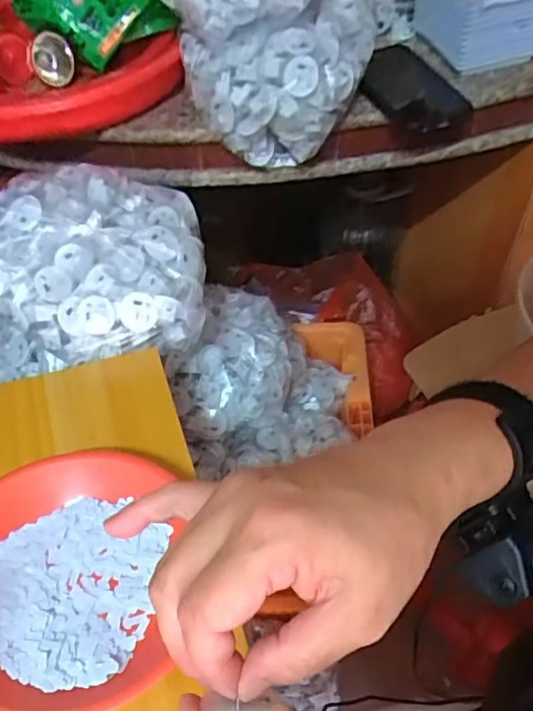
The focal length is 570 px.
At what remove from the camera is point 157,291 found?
21.40 inches

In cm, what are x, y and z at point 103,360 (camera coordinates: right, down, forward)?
(-15.4, 1.5, 53.7)

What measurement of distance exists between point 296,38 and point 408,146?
0.175 m

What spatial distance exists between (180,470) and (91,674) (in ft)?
0.566

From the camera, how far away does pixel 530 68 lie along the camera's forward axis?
2.444 ft

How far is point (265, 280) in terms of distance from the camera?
3.677 ft

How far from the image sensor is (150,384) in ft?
1.678

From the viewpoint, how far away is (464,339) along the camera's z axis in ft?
2.230

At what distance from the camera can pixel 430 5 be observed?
0.757 m

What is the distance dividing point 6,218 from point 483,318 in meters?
0.517

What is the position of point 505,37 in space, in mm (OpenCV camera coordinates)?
(254, -316, 756)

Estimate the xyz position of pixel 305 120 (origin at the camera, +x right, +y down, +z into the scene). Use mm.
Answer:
(34, -213, 660)

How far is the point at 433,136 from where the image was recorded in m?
0.737

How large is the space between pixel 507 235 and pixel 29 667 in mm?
863

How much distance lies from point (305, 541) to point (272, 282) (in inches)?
37.75

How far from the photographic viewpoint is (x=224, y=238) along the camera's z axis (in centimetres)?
124.9

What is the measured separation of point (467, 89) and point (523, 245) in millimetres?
216

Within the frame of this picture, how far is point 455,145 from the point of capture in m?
0.761
